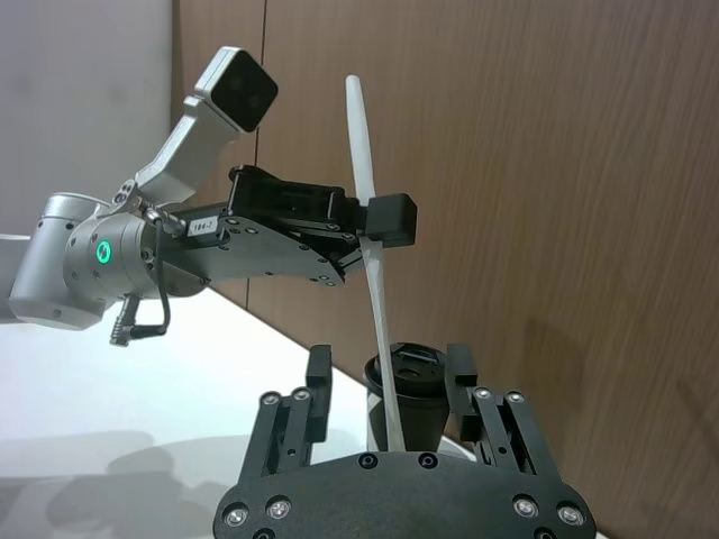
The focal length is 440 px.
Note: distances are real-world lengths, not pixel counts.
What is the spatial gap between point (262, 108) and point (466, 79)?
0.219m

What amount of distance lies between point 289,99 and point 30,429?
49.7 centimetres

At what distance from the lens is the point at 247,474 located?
0.402 ft

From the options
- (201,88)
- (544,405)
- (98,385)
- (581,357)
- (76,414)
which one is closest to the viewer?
(201,88)

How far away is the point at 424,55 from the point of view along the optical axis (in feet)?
1.499

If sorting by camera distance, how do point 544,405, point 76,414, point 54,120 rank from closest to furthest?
1. point 544,405
2. point 76,414
3. point 54,120

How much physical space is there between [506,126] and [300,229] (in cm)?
27.9

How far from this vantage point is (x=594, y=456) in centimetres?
37.3

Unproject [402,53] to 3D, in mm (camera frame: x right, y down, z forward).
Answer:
(45, -235, 477)

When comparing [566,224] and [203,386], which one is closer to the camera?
[566,224]

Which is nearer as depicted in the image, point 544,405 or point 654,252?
point 654,252

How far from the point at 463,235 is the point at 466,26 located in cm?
20.0

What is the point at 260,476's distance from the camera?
12.2 cm

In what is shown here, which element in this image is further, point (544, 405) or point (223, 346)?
point (223, 346)

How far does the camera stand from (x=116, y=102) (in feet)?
2.866

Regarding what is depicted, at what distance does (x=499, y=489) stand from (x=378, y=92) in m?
0.477

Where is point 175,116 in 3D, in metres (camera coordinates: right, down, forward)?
(-0.392, -0.324, 0.926)

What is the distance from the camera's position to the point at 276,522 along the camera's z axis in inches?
3.97

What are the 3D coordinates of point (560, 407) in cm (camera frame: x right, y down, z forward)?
(17.6, 12.2, 39.0)

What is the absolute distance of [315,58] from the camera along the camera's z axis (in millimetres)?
581

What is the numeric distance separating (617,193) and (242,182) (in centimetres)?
29.4

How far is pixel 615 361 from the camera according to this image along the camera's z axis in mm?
354

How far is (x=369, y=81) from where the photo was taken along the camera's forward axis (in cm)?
51.6
